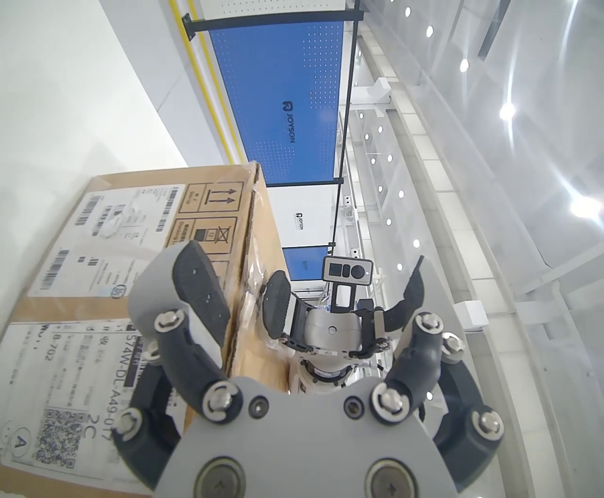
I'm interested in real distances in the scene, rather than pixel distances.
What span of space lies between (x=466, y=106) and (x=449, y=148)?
1.57 metres

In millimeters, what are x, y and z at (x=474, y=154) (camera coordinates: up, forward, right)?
(3246, 7475, 5703)

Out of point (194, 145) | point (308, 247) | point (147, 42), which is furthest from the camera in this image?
point (308, 247)

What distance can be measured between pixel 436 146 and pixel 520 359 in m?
7.52

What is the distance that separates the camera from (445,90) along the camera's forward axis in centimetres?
853.2

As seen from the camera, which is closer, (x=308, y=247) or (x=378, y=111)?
(x=308, y=247)

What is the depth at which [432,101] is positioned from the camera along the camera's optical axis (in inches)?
351.21

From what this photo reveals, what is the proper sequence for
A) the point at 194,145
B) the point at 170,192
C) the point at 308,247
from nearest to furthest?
the point at 170,192 < the point at 194,145 < the point at 308,247

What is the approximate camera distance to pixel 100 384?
0.386 ft

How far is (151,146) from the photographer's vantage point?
11.51 inches

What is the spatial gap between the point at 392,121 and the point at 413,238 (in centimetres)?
551.7

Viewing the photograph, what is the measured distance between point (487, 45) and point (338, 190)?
29.010ft

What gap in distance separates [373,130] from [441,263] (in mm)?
6624

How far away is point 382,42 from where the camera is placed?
1042.2 centimetres

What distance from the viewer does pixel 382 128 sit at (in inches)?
388.97

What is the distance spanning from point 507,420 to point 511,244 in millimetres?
4831

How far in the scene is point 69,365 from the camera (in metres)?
0.12

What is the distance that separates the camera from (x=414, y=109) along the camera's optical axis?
9285mm

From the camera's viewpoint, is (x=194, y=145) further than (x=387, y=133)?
No

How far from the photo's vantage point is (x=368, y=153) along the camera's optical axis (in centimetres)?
1005.1

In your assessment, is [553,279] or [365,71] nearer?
[553,279]

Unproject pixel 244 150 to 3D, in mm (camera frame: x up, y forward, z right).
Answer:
(1003, 2271, -642)

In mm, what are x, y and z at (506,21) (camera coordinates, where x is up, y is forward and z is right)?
(6681, 5608, 5800)
